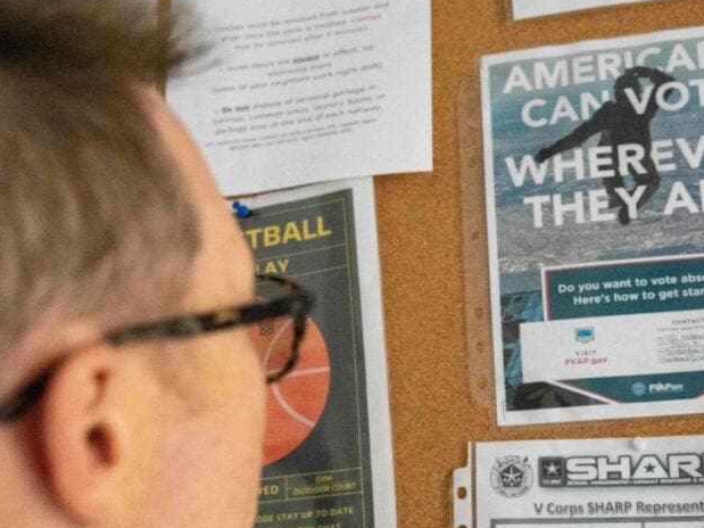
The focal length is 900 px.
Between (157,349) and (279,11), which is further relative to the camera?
(279,11)

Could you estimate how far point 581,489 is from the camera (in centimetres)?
64

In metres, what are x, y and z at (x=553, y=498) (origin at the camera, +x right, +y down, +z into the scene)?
(0.15, 0.17, 0.64)

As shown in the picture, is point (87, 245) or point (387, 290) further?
point (387, 290)

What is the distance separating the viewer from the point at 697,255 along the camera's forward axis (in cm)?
64

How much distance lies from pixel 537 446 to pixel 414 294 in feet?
0.50

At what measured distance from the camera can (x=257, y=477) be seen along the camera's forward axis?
506 mm

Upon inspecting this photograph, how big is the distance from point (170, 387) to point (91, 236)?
0.08 metres

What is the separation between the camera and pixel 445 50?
2.44 ft

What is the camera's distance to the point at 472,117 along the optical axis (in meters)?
0.72

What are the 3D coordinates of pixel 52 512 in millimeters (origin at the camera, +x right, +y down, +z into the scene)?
(-130, 108, 398)

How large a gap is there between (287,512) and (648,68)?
1.46 feet

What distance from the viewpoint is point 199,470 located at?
17.7 inches

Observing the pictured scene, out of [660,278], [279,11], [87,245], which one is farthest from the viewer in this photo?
[279,11]

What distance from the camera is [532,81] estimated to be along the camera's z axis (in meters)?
0.71

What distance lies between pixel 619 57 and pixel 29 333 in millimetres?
499

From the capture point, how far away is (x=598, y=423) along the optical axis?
643 mm

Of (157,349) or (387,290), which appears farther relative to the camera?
(387,290)

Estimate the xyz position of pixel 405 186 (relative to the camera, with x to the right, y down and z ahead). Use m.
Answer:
(0.04, -0.06, 0.73)

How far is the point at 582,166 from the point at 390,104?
168 millimetres

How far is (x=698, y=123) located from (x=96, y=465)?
49 cm

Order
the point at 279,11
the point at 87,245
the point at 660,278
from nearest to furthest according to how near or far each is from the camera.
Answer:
the point at 87,245 → the point at 660,278 → the point at 279,11

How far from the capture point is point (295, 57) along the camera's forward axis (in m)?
0.78
